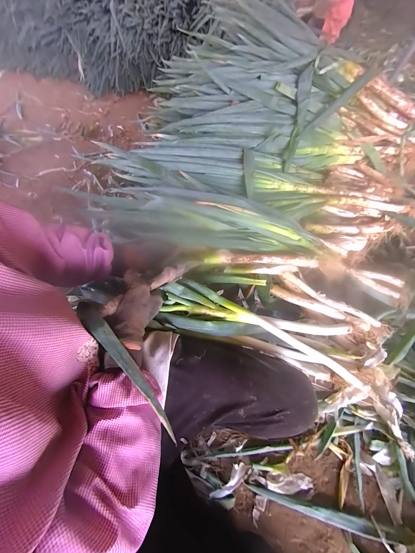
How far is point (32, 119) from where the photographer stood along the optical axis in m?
1.510

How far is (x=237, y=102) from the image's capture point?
0.700 m

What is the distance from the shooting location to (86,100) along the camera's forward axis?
166.3 cm

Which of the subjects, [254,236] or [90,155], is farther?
[90,155]

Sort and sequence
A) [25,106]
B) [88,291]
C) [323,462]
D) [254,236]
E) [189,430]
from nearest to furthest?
1. [189,430]
2. [88,291]
3. [254,236]
4. [323,462]
5. [25,106]

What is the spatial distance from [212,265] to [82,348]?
358 mm

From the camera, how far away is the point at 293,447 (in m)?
0.658

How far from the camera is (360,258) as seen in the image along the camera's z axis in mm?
632

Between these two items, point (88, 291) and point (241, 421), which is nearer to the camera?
point (241, 421)

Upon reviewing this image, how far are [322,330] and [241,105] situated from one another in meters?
0.723

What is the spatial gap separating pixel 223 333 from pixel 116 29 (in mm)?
2286

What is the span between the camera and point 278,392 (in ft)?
1.235

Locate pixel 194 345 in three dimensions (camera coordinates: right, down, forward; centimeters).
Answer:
(-3.0, 13.9, 41.4)

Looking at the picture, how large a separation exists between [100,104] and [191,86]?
1368mm

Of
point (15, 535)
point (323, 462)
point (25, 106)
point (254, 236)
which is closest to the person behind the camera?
point (15, 535)

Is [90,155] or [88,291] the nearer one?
[88,291]

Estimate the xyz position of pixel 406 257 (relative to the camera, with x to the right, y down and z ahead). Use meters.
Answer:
(0.972, -0.088, 1.107)

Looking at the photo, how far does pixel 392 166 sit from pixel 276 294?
0.733 metres

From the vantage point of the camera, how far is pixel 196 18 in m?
1.457

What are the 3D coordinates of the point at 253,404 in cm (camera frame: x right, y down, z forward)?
(7.7, 22.7, 37.1)

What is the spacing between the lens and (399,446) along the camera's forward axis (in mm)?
656

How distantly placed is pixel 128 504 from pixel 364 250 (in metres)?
0.806

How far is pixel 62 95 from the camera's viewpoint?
68.82 inches
